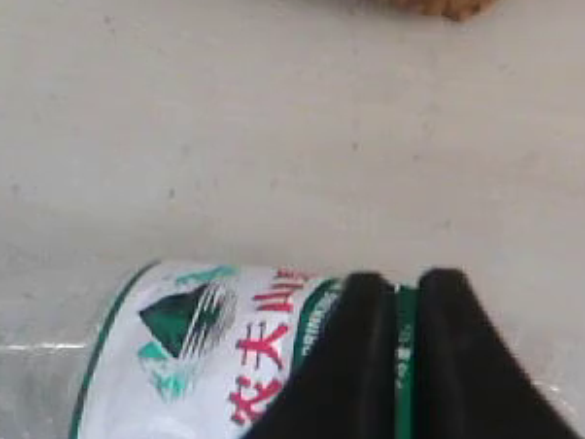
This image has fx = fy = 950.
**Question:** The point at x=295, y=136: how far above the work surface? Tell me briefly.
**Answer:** Relative to the work surface, the height of the point at x=295, y=136 is 0.0 cm.

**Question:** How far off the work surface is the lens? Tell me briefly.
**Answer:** The lens's height over the work surface is 26.9 cm.

